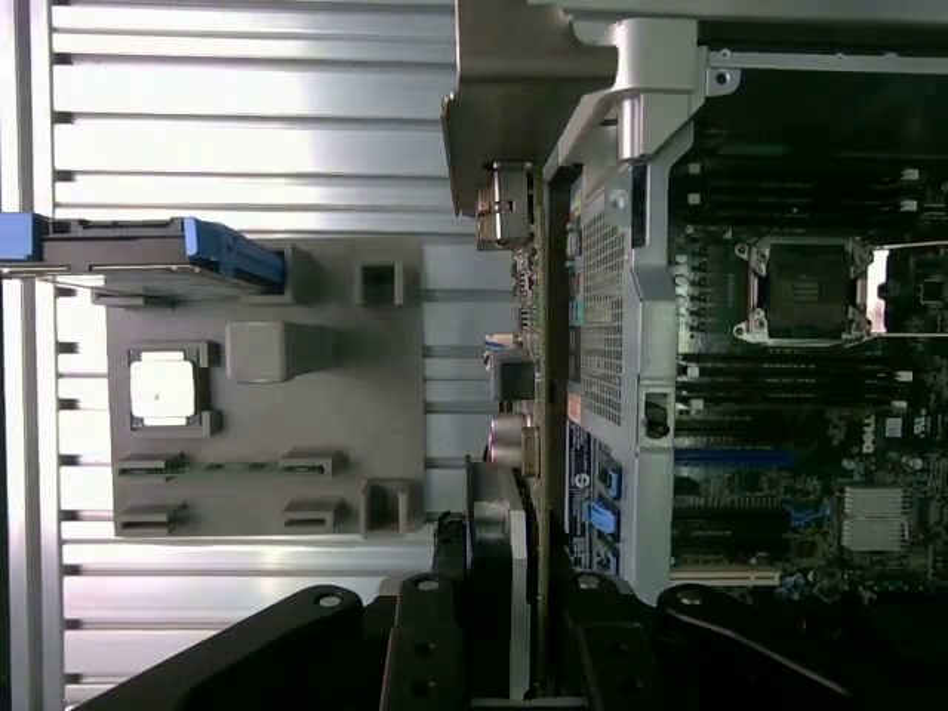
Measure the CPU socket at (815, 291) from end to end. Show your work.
Real size: about 8.1 cm
Endpoints: (749, 290), (866, 292)
Size in pixels = sqrt((866 - 749)^2 + (292 - 290)^2) = 117 px
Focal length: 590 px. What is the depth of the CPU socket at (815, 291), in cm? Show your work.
Distance = focal length * real size / size in pixels = 590 * 8.1 / 117 = 40.8 cm
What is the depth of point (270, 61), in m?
0.403
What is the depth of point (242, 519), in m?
0.406
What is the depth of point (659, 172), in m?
0.260
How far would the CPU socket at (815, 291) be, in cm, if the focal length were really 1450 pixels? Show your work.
Distance = focal length * real size / size in pixels = 1450 * 8.1 / 117 = 100.4 cm
